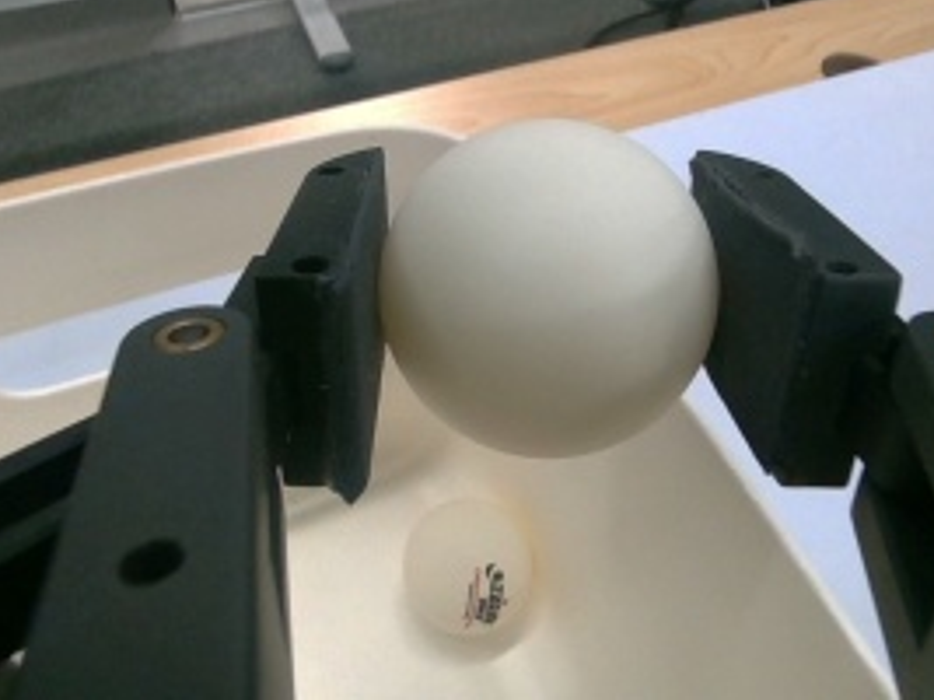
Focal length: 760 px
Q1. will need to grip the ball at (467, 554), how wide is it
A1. around 3.9 cm

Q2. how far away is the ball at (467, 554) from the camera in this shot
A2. around 23.2 cm

